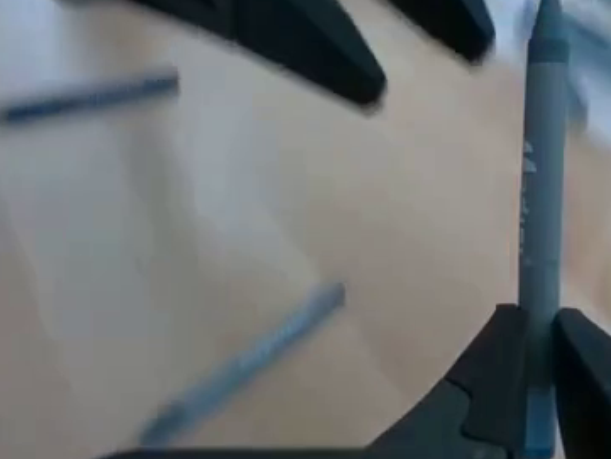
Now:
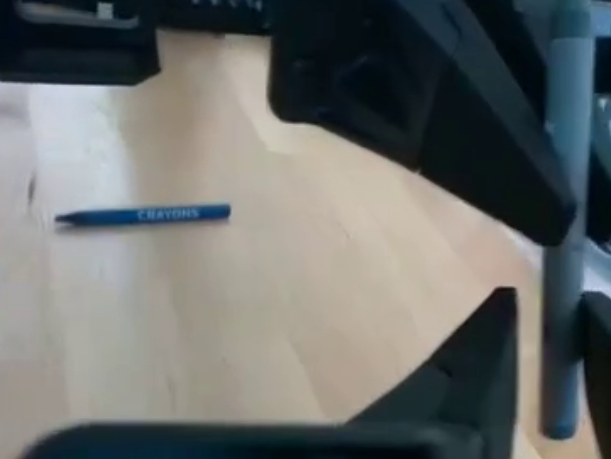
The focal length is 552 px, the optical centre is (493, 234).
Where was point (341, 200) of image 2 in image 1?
hidden
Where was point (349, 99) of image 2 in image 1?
moved
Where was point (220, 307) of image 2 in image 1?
[183, 171]
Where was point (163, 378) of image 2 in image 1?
[130, 246]
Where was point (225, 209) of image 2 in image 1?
[173, 74]
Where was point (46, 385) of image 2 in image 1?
[8, 269]
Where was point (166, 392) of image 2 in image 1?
[135, 258]
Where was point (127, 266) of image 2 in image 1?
[77, 147]
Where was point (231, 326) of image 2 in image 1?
[196, 187]
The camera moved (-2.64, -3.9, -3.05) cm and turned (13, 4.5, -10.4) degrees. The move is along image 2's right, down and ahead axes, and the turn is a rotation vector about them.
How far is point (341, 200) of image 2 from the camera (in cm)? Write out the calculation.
Match in image 1: hidden, so can't triangulate
Depth ≈ 41.3 cm
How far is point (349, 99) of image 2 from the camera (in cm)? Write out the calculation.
Match in image 1: it moved, so can't triangulate
Depth ≈ 13.0 cm
